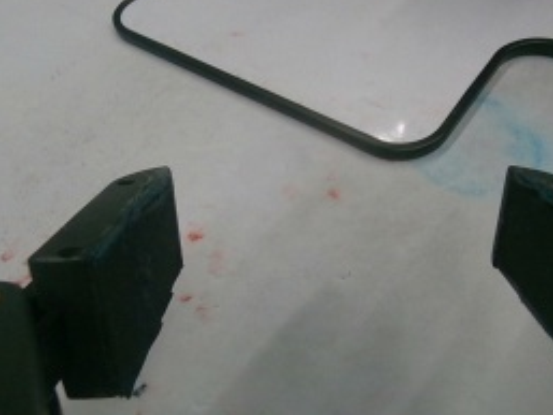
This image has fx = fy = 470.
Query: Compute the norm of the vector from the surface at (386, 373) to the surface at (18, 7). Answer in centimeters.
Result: 23.8 centimeters.
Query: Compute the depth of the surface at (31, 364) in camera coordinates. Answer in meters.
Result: 0.062 meters.
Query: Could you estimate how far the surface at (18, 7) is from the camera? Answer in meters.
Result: 0.237 meters.
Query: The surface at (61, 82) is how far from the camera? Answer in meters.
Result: 0.198 meters.
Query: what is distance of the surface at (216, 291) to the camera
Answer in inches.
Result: 5.3 inches.
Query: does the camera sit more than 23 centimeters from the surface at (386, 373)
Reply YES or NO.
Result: NO.
